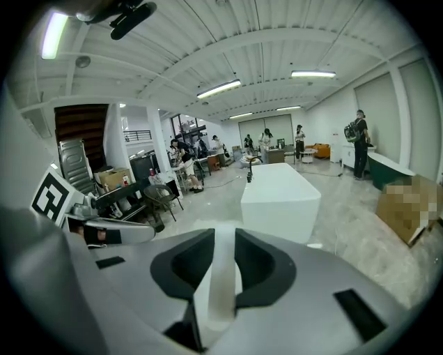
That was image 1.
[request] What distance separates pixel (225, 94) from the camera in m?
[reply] 3.1 m
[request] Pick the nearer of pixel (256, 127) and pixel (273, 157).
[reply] pixel (273, 157)
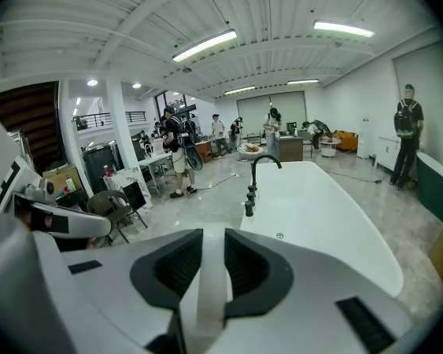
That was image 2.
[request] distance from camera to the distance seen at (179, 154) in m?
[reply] 1.9 m
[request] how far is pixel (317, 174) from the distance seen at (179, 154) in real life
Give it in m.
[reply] 1.9 m
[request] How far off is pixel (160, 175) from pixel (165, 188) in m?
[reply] 0.4 m
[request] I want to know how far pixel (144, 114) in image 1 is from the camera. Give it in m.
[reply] 6.3 m
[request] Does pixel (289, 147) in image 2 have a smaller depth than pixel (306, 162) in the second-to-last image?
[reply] yes
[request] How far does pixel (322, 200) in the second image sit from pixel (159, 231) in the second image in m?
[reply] 1.8 m
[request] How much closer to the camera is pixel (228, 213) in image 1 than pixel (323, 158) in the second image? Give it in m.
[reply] 1.0 m
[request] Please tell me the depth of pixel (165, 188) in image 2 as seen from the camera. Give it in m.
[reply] 2.6 m
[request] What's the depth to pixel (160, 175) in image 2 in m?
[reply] 2.6 m
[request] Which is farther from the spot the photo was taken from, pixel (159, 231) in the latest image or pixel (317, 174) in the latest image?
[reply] pixel (159, 231) in the latest image
